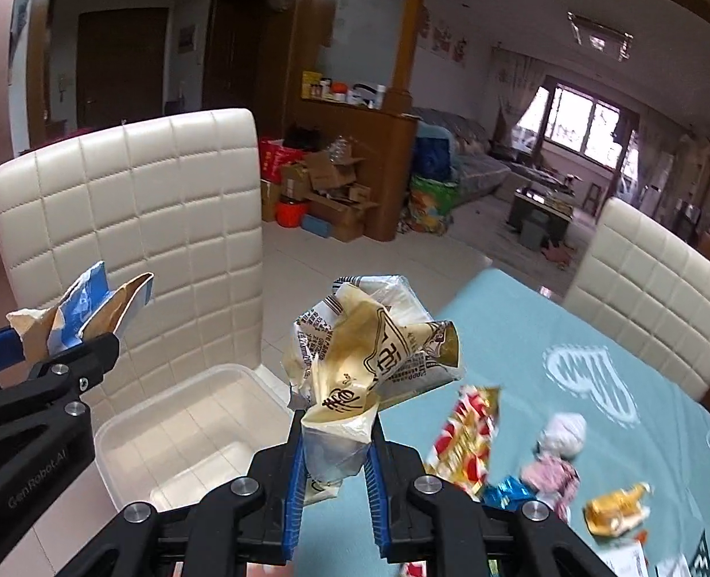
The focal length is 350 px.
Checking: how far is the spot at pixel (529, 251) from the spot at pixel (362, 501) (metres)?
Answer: 3.11
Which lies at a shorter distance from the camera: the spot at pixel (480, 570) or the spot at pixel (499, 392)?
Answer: spot at pixel (480, 570)
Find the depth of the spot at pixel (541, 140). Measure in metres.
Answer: 4.90
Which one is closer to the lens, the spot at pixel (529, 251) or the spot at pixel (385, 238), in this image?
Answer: spot at pixel (385, 238)
